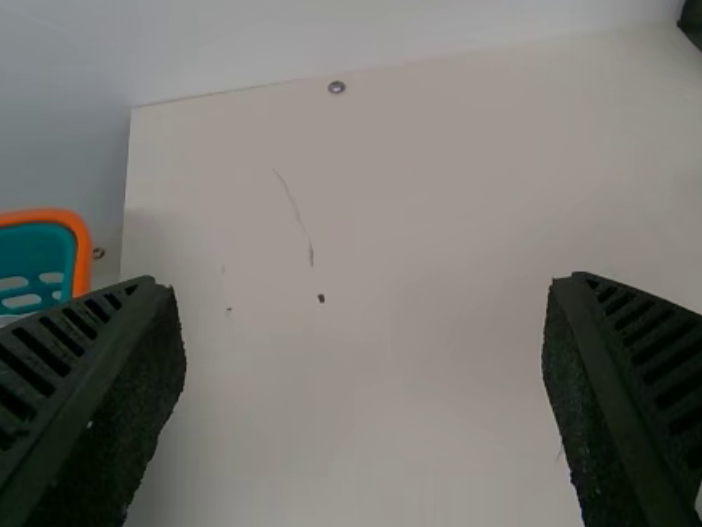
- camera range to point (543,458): 32.6 centimetres.
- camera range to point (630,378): 8.9 centimetres.
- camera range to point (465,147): 46.7 centimetres.
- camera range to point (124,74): 50.9 centimetres.
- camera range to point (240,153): 48.5 centimetres.
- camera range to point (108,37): 48.2 centimetres.
